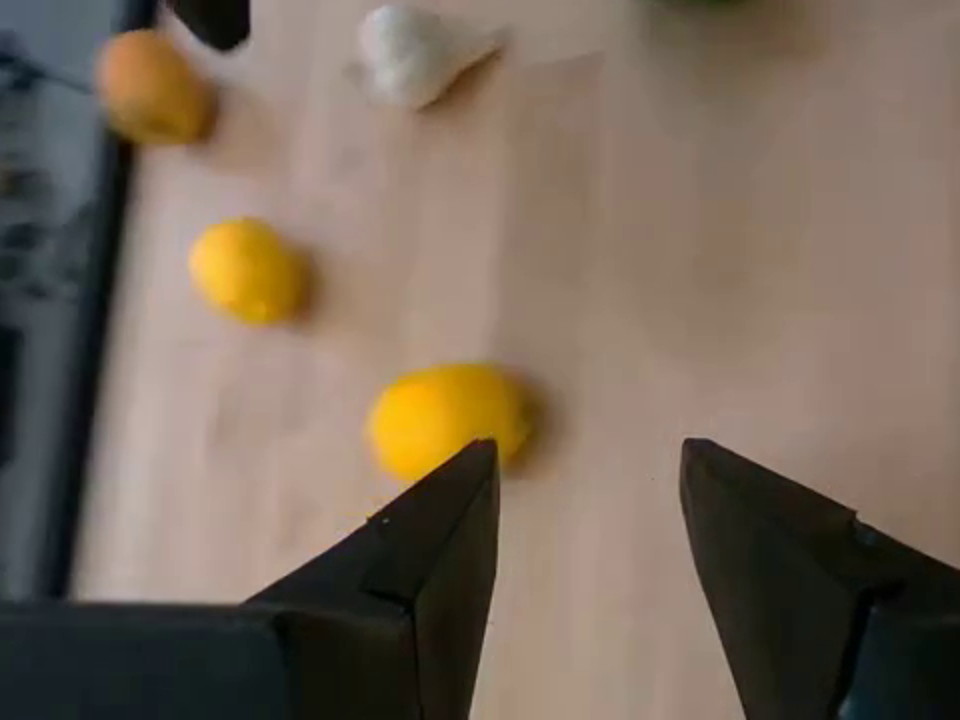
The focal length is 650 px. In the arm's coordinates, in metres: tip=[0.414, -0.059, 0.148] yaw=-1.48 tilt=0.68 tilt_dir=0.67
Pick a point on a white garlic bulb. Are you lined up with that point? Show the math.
White garlic bulb: at (421, 47)
Spot straight below the gripper: (725, 492)
Gap right in the image ≈ -0.120 m
Gap up in the image ≈ 0.206 m
Image right, in the arm's axes = (cos(yaw), sin(yaw)) = (cos(-1.48), sin(-1.48)) = (0.091, -0.996)
Image up, in the arm's axes = (-sin(yaw), cos(yaw)) = (0.996, 0.091)
Move = gap right * image right + gap up * image up = -0.120 * (0.091, -0.996) + 0.206 * (0.996, 0.091) = (0.194, 0.138) m
Target = tip + move = (0.414, -0.059) + (0.194, 0.138) = (0.608, 0.079) m
Distance to move = sqrt(0.194^2 + 0.138^2) = 0.238 m
Lined up (within 0.02 m)? 0.238 >= 0.02, so no
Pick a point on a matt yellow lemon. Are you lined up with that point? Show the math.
Matt yellow lemon: at (449, 407)
Spot straight below the gripper: (725, 492)
Gap right in the image ≈ -0.097 m
Gap up in the image ≈ 0.034 m
Image right, in the arm's axes = (cos(yaw), sin(yaw)) = (cos(-1.48), sin(-1.48)) = (0.091, -0.996)
Image up, in the arm's axes = (-sin(yaw), cos(yaw)) = (0.996, 0.091)
Move = gap right * image right + gap up * image up = -0.097 * (0.091, -0.996) + 0.034 * (0.996, 0.091) = (0.025, 0.100) m
Target = tip + move = (0.414, -0.059) + (0.025, 0.100) = (0.439, 0.041) m
Distance to move = sqrt(0.025^2 + 0.100^2) = 0.103 m
Lined up (within 0.02 m)? 0.103 >= 0.02, so no
